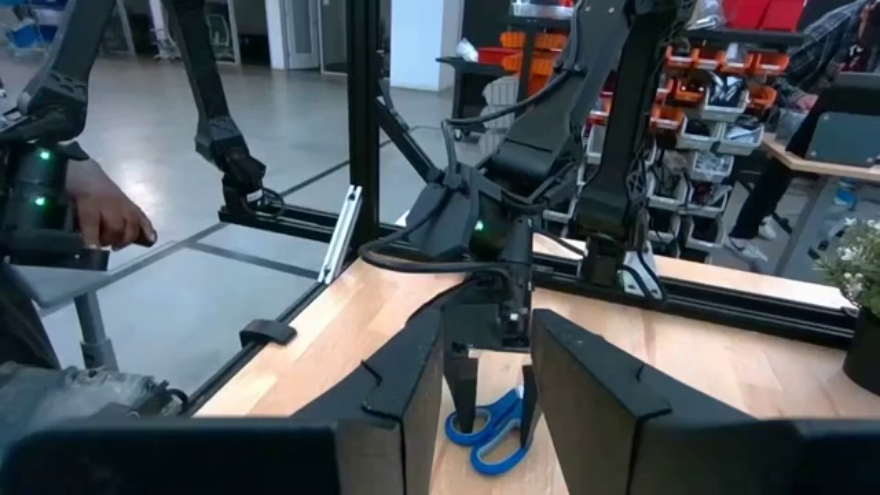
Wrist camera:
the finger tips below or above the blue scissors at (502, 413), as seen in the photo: above
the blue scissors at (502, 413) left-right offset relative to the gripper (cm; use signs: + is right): 5
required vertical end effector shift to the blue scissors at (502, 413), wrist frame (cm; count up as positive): -23
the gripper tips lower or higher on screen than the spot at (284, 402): higher
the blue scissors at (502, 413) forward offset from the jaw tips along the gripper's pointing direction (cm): 24
